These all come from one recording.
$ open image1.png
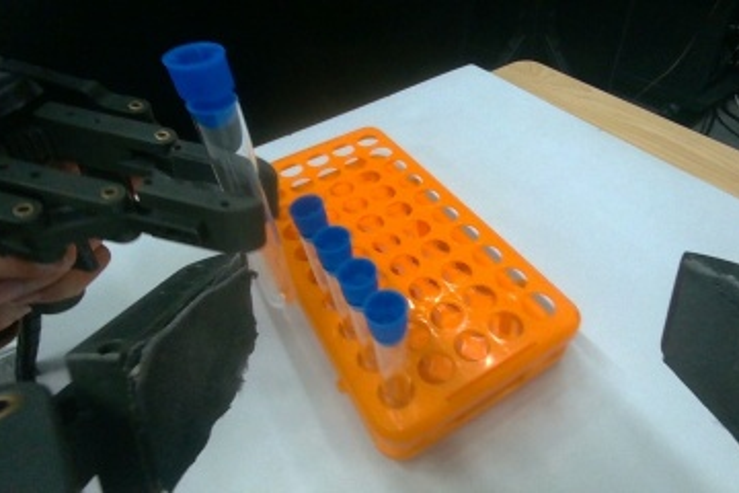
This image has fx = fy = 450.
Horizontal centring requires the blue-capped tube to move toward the right.
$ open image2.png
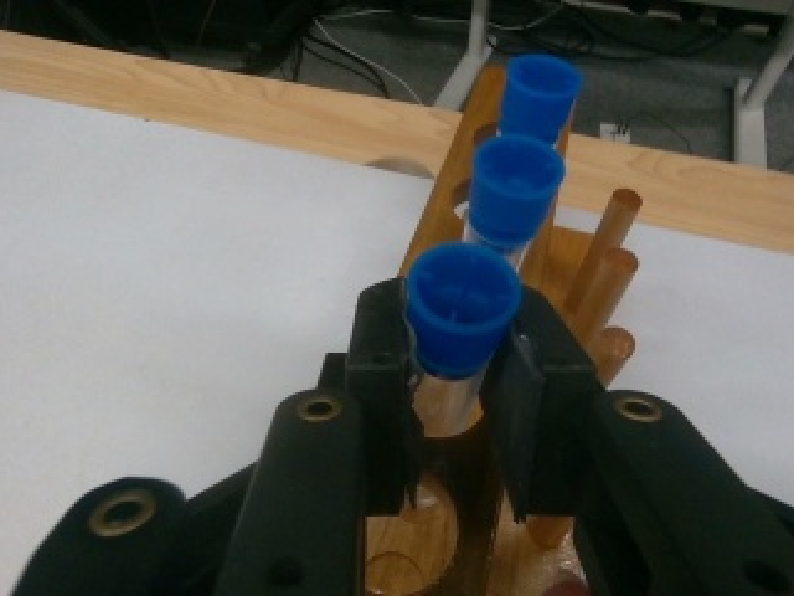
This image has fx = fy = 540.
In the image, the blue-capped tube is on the right.
